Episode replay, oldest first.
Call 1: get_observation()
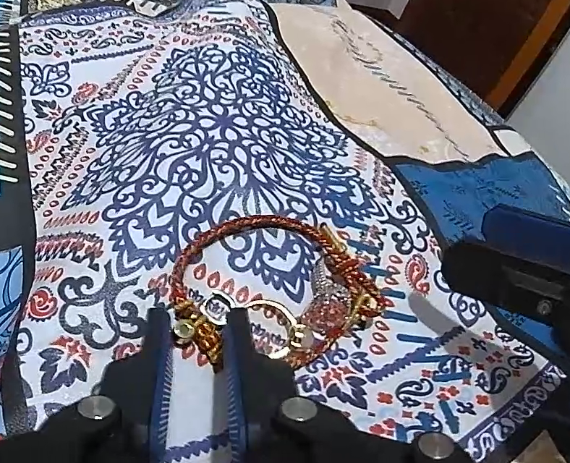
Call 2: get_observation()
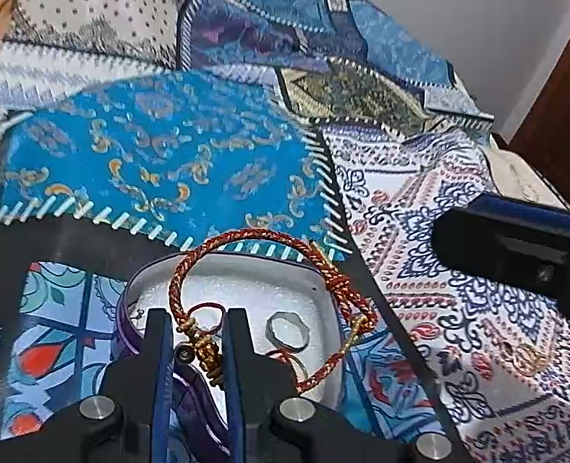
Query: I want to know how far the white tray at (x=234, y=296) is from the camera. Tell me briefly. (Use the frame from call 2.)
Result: I'd say 20.1 cm.
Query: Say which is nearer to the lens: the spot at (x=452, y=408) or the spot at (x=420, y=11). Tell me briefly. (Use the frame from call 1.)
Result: The spot at (x=452, y=408) is nearer the lens.
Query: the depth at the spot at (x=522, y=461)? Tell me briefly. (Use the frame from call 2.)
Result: It's about 16.0 cm away.
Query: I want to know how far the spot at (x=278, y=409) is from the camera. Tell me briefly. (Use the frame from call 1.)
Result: Around 8.2 cm.
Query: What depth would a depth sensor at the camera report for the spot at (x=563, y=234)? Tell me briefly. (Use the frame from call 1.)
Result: Somewhere near 15.2 cm.
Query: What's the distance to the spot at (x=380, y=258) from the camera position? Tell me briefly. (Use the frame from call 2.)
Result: Close to 28.2 cm.
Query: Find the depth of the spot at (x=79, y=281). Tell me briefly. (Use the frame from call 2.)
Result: About 18.6 cm.
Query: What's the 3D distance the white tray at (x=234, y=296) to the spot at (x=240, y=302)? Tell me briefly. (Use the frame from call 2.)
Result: Roughly 0.4 cm.
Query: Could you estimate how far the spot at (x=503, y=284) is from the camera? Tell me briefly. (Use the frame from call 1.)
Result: That's 12.7 cm.
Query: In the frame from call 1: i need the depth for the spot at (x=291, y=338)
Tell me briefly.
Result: Around 13.5 cm.
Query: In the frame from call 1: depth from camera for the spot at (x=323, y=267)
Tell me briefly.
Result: Looks like 15.4 cm.
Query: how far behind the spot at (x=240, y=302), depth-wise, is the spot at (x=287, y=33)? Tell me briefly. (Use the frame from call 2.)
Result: The spot at (x=287, y=33) sits 47.4 cm further back.
